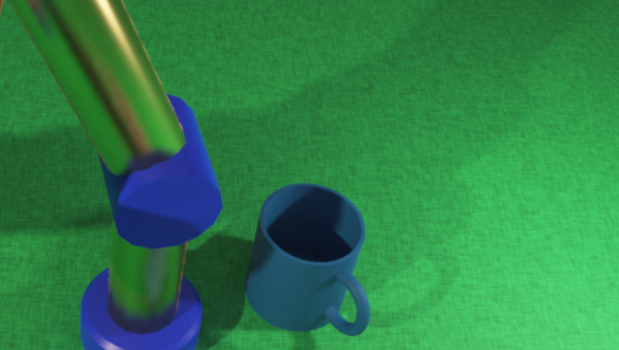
If I'm looking through this camera, how far away is the surface at (156,213)? Report lengths in inches. Roughly is fine.
Around 24 inches
how far away is the mug at pixel (313,238) from the camera in this shot
Report lengths in inches. Roughly is fine.
Around 32 inches
At what distance from the camera does the surface at (97,218) appear? Report lengths in inches. Roughly is fine.
Around 32 inches
Let me know the depth of the surface at (197,264). Report lengths in inches. Roughly is fine.
Around 32 inches
Identify the one closer to the camera: the surface at (169,268) or the surface at (168,21).
The surface at (169,268)
